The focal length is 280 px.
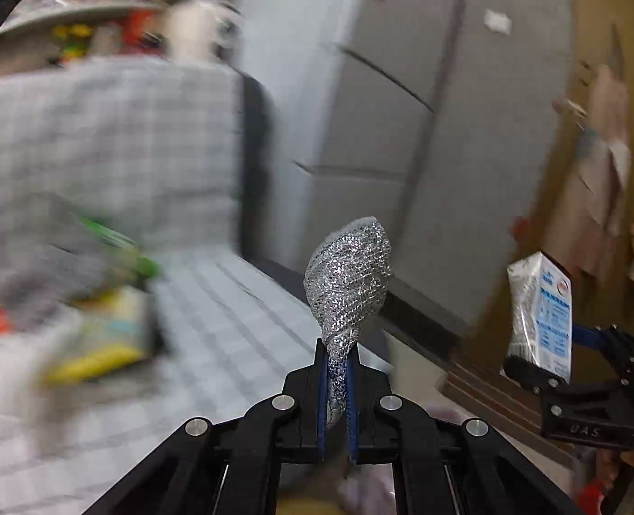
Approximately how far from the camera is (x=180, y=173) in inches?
15.20

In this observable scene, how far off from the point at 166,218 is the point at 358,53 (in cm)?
47.7

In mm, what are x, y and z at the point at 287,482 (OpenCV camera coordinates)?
(-29, 185, 176)

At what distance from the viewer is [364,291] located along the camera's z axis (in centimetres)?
14.0

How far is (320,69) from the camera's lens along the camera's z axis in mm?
470

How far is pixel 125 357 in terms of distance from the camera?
0.171 meters

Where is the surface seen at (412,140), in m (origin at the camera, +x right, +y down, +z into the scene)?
(0.291, -0.368, 0.783)

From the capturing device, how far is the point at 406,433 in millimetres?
60

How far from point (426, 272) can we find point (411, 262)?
7.3 cm

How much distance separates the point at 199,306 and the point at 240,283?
8.4cm

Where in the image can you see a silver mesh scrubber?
[348, 282]

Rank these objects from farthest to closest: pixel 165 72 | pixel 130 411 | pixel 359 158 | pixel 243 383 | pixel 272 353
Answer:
pixel 359 158 → pixel 165 72 → pixel 272 353 → pixel 243 383 → pixel 130 411

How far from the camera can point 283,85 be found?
0.548 metres

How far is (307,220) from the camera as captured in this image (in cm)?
60.2

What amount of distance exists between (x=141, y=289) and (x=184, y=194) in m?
0.162

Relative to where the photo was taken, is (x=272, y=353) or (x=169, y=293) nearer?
(x=272, y=353)

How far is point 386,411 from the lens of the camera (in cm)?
6.9

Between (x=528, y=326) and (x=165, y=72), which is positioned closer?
(x=528, y=326)
